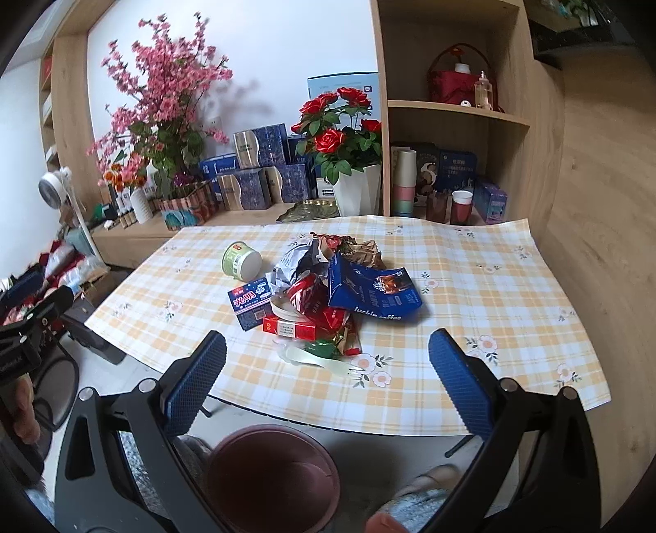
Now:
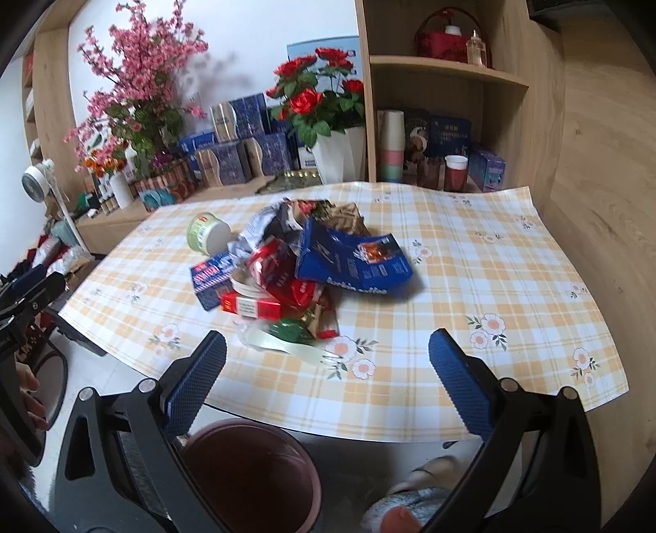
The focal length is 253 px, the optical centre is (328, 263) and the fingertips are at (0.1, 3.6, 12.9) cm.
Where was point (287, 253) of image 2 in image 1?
[319, 284]
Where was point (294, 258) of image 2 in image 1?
[324, 289]
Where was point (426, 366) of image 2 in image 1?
[431, 378]
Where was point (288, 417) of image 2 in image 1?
[322, 417]
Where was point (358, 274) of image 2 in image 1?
[378, 303]
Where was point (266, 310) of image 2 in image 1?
[303, 332]
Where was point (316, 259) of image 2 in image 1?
[345, 291]
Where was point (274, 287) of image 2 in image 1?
[311, 313]
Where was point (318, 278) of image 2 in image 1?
[346, 306]
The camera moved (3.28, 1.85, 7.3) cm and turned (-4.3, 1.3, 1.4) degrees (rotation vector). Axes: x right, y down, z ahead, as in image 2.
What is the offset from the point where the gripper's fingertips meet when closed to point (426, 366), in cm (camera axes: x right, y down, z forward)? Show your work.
Match in image 1: (431, 378)
Lens distortion: too large to triangulate
Depth by eye ≈ 26.3 cm
Right of the camera ≈ 11.4 cm
Down from the camera ≈ 12.1 cm
From the fingertips = (right, down, depth) - fingertips = (11.4, 12.1, 26.3) - (0.1, 3.6, 12.9) = (11.3, 8.5, 13.4) cm
If I closed now, would that point be between the fingertips? no
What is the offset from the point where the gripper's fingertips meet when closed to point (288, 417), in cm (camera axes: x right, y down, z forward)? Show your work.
Match in image 1: (322, 417)
Lens distortion: too large to triangulate
Depth by eye ≈ 23.3 cm
Right of the camera ≈ -4.3 cm
Down from the camera ≈ 16.6 cm
From the fingertips = (right, down, depth) - fingertips = (-4.3, 16.6, 23.3) - (0.1, 3.6, 12.9) = (-4.4, 13.0, 10.4) cm
If I closed now, would that point be between the fingertips? no
